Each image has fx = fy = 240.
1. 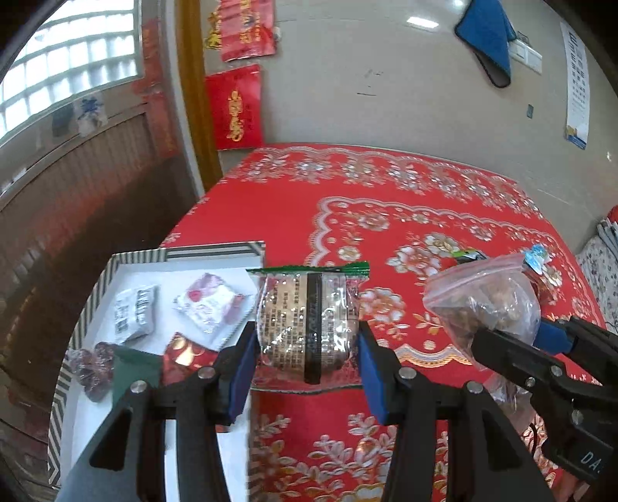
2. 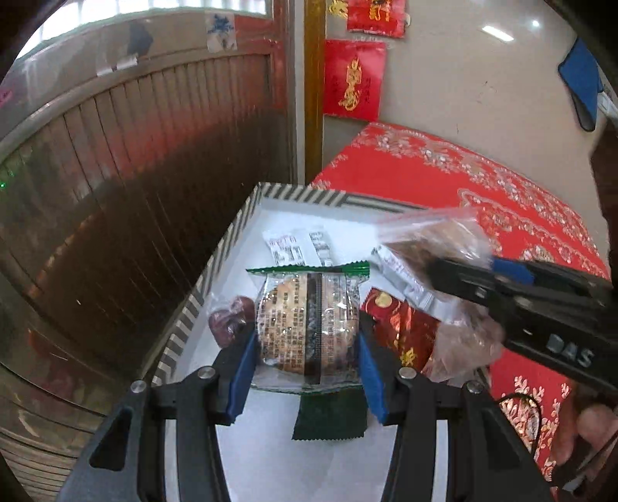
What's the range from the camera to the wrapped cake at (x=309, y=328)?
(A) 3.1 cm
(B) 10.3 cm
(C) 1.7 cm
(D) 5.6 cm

B

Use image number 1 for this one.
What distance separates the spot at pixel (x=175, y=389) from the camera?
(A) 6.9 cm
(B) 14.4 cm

A

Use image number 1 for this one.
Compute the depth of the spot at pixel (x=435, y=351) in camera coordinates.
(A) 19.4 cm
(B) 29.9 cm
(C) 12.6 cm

A

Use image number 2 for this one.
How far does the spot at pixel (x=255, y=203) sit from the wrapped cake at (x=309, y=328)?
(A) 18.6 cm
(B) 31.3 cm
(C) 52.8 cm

A

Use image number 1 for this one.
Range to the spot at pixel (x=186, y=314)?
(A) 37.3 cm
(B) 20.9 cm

B

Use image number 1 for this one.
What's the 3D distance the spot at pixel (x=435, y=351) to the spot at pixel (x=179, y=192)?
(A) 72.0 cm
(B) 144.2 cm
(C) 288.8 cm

A

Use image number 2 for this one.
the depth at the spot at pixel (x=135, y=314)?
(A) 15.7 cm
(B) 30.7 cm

B

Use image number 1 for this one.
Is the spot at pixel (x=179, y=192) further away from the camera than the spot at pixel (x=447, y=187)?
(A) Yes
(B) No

A

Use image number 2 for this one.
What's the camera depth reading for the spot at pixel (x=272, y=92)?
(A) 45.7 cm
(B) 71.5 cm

A

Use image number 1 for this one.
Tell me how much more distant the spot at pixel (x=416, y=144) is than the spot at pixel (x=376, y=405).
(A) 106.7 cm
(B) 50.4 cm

B

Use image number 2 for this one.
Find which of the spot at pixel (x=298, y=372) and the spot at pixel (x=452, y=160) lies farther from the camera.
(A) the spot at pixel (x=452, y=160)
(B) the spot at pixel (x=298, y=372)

A

